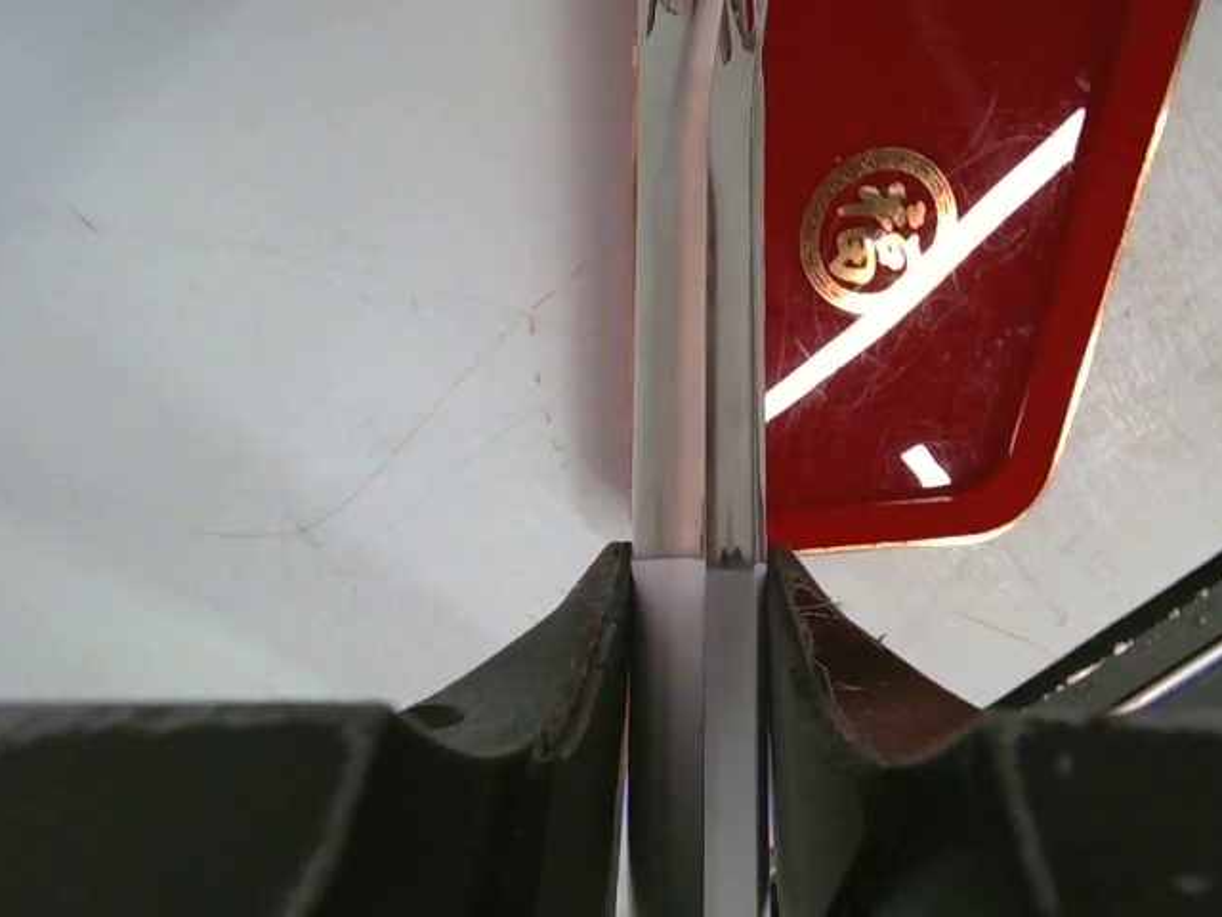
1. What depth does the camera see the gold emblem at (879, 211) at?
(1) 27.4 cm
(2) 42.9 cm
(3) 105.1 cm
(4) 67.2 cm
(1)
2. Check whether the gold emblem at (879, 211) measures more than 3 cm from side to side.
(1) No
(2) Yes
(2)
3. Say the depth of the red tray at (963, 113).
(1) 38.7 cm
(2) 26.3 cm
(2)
